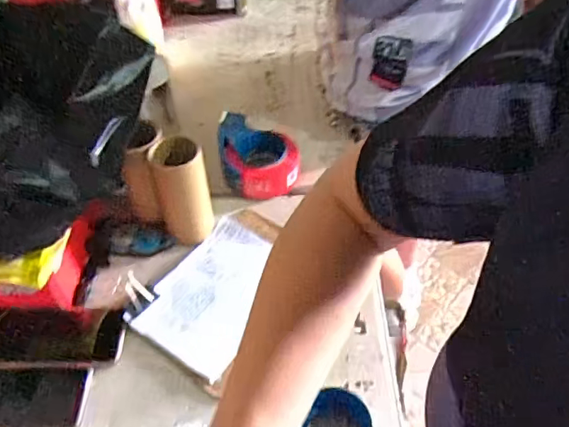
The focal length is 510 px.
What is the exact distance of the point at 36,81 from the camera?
2.399 ft

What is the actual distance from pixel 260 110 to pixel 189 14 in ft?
1.20

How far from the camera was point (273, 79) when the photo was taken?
3.542ft

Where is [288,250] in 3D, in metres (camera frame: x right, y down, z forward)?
(0.003, 0.027, 0.384)

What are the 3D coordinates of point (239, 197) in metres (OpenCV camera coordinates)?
(-0.074, -0.026, 0.830)

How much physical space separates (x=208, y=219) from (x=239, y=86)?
35.4 centimetres

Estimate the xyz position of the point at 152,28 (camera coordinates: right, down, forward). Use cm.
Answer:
(-27.6, -38.7, 107.2)

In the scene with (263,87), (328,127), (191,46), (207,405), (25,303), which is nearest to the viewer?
(207,405)

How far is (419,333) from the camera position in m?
1.56

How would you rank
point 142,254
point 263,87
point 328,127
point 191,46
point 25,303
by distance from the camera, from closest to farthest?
point 25,303 < point 142,254 < point 328,127 < point 263,87 < point 191,46

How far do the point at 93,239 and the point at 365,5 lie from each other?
0.55m

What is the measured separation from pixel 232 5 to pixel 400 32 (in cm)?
55.2

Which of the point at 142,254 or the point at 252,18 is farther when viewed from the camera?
the point at 252,18

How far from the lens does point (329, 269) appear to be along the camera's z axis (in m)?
0.39

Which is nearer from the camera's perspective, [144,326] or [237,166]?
[144,326]

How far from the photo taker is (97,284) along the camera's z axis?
2.344 feet

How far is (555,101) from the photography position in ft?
0.67

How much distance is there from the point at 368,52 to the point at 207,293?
46.7 centimetres

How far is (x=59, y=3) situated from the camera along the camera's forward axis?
69.2cm

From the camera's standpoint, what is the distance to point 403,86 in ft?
2.74

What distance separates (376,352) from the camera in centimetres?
66.2
